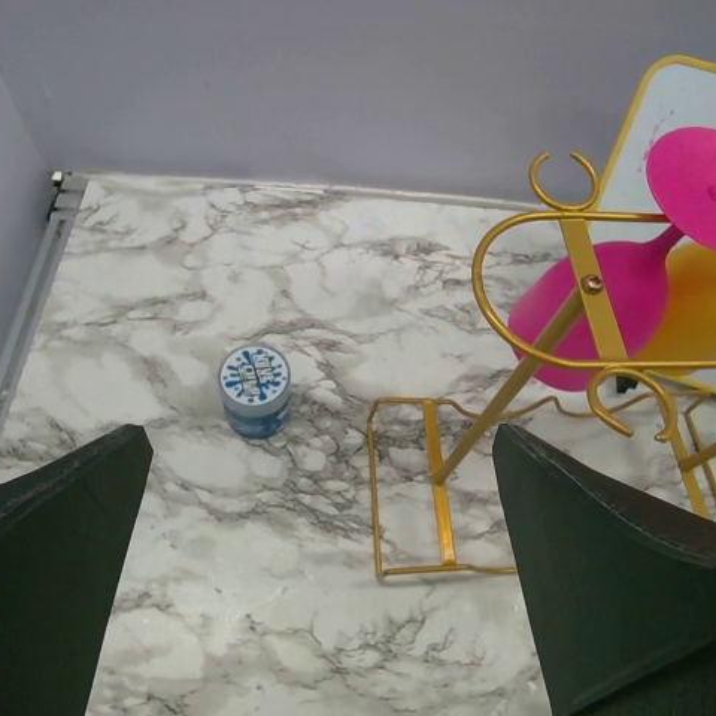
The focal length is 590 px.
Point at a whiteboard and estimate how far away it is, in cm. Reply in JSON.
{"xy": [682, 93], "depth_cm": 51.2}
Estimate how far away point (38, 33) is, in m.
0.570
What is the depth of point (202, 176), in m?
0.721
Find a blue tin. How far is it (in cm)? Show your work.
Position in the image: (255, 372)
Edges: (255, 345), (255, 437)
Size in pixels = 437 - 345 = 92 px
Physical size ≈ 8.7 cm
Depth = focal length × physical size / size in pixels = 590 × 8.7 / 92 = 55.8 cm
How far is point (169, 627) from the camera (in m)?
0.473
